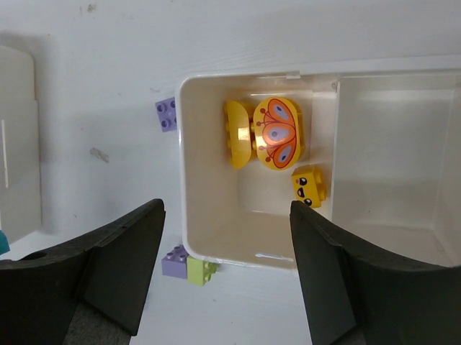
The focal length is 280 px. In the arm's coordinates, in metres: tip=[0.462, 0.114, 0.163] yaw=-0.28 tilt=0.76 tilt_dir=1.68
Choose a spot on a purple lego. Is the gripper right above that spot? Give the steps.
Purple lego: at (166, 107)
Where the gripper would land: (273, 171)
Error right in the picture ≈ -0.114 m
Error up in the picture ≈ 0.058 m
Picture right, in the arm's axes = (cos(yaw), sin(yaw)) = (cos(-0.28), sin(-0.28)) = (0.961, -0.276)
Picture up, in the arm's axes = (-sin(yaw), cos(yaw)) = (0.276, 0.961)
Move = error right × picture right + error up × picture up = -0.114 × (0.961, -0.276) + 0.058 × (0.276, 0.961) = (-0.094, 0.087) m
Target = tip + move = (0.462, 0.114) + (-0.094, 0.087) = (0.368, 0.201) m
Distance to move = √((-0.094)² + 0.087²) = 0.128 m
Lined up (within 0.02 m)? 0.128 ≥ 0.02, so no
